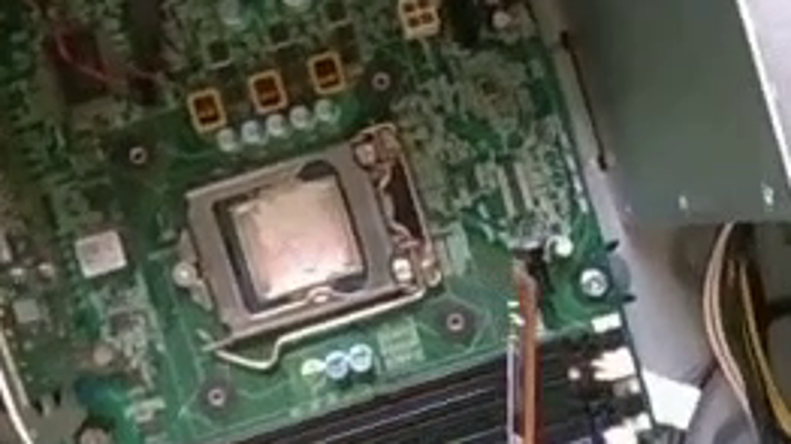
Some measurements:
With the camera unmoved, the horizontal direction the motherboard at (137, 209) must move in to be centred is right.
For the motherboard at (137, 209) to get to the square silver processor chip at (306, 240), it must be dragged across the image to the right.
